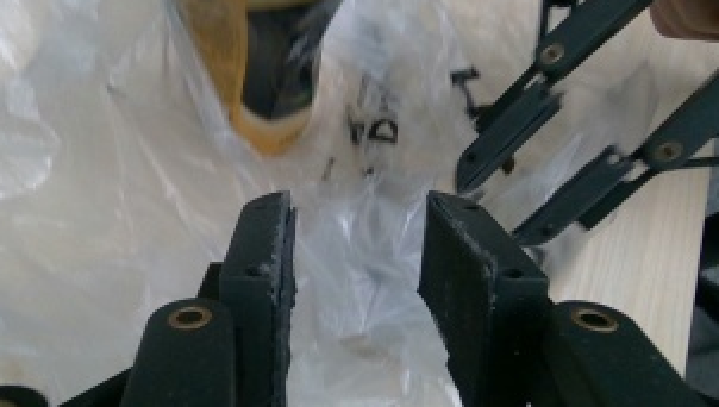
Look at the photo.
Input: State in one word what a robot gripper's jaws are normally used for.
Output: Grasping
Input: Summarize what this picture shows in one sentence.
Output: Black gripper jaws reach over crumpled clear plastic on a pale surface, with a yellow-orange and dark object at the top and another black gripper-like tool at the right.
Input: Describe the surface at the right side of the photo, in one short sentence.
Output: It is a pale surface with a light wood-grain look.
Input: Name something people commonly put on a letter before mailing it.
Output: A postage stamp
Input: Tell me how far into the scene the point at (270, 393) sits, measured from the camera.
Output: ~7.6 cm
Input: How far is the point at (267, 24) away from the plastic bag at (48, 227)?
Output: ~13.2 cm
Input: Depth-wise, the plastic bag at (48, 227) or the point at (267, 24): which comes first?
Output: the point at (267, 24)
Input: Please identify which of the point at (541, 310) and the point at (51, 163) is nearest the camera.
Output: the point at (541, 310)
